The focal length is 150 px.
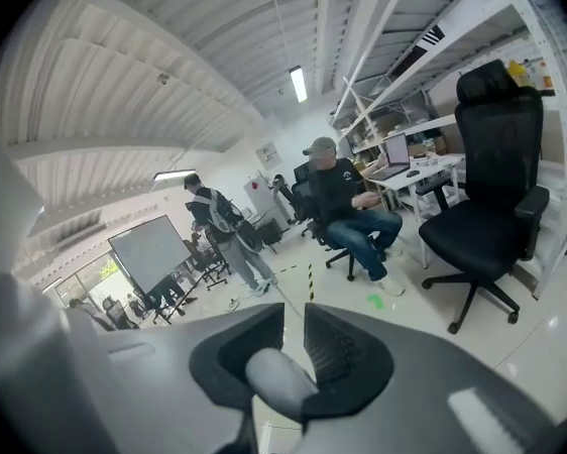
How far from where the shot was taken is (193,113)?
7.333 ft

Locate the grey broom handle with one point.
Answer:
[271,374]

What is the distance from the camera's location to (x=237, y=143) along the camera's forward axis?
388.9 cm

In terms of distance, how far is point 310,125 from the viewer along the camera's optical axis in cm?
348.1

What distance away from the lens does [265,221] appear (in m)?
3.895

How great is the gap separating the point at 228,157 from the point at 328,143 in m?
3.809

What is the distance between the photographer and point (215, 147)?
3.881 meters

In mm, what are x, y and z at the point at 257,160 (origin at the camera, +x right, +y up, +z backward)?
(-705, 1775, -3922)

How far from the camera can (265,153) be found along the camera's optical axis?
383.0 centimetres

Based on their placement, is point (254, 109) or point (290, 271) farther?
point (254, 109)

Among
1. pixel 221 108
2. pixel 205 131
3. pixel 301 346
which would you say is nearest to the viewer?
pixel 301 346

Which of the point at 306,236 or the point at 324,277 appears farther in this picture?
the point at 306,236

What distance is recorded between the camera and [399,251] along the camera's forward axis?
128.6 cm

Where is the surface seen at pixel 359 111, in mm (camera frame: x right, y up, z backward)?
(1404, 2220, -2299)

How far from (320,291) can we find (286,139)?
3669mm

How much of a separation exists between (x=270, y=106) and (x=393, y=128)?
3001 mm

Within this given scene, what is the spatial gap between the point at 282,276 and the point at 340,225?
1.293 meters

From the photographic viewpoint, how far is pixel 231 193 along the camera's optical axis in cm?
427.0
